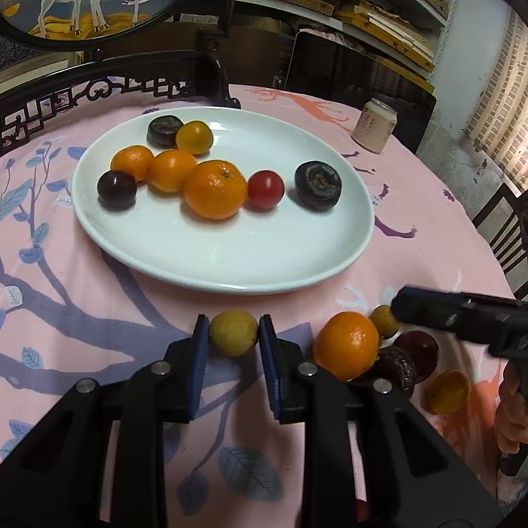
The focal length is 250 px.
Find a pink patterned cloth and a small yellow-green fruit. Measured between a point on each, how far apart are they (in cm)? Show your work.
Pink patterned cloth: at (30, 284), depth ≈ 13.2 cm
Small yellow-green fruit: at (232, 332), depth ≈ 11.2 cm
Gap in the image plane ≈ 14.2 cm
Depth gap = 13.2 − 11.2 = 2.0 cm
Straight-line distance = √(gap in the image plane² + depth gap²) = √(14.2² + 2.0²) = 14.3 cm
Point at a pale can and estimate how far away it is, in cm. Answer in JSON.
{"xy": [373, 125], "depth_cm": 33.5}
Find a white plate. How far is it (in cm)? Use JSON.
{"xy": [224, 268], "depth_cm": 16.1}
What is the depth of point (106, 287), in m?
0.144
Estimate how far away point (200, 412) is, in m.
0.112
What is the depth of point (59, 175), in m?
0.195
